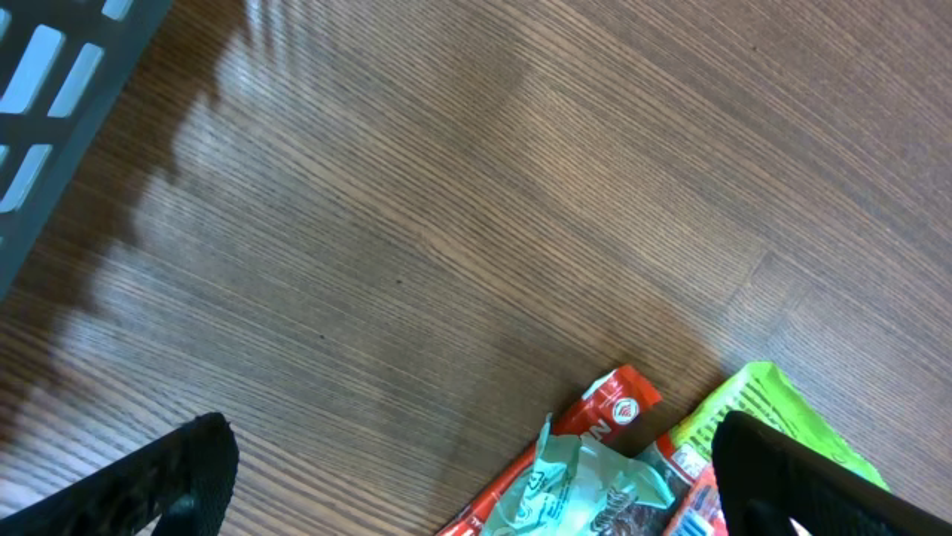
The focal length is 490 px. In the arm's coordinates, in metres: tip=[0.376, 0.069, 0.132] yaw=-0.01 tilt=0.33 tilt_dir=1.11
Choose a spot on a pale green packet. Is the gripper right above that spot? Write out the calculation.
Pale green packet: pixel (583, 483)
Spot straight below the gripper: (431, 289)
Gap right in the image ≈ 0.066 m
Gap up in the image ≈ -0.080 m
Image right, in the arm's axes = (cos(yaw), sin(yaw)) = (cos(-0.01), sin(-0.01)) = (1.000, -0.010)
Image up, in the arm's axes = (-sin(yaw), cos(yaw)) = (0.010, 1.000)
Move = gap right * image right + gap up * image up = 0.066 * (1.000, -0.010) + (-0.080) * (0.010, 1.000) = (0.065, -0.081) m
Goal = tip + move = (0.376, 0.069) + (0.065, -0.081) = (0.441, -0.012) m
Distance to move = sqrt(0.065^2 + (-0.081)^2) = 0.104 m
Lined up (within 0.02 m)? 0.104 >= 0.02, so no
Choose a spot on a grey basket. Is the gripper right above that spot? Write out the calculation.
Grey basket: pixel (75, 42)
Spot straight below the gripper: (431, 289)
Gap right in the image ≈ -0.109 m
Gap up in the image ≈ 0.090 m
Image right, in the arm's axes = (cos(yaw), sin(yaw)) = (cos(-0.01), sin(-0.01)) = (1.000, -0.010)
Image up, in the arm's axes = (-sin(yaw), cos(yaw)) = (0.010, 1.000)
Move = gap right * image right + gap up * image up = -0.109 * (1.000, -0.010) + 0.090 * (0.010, 1.000) = (-0.108, 0.091) m
Goal = tip + move = (0.376, 0.069) + (-0.108, 0.091) = (0.268, 0.160) m
Distance to move = sqrt((-0.108)^2 + 0.091^2) = 0.141 m
Lined up (within 0.02 m)? 0.141 >= 0.02, so no
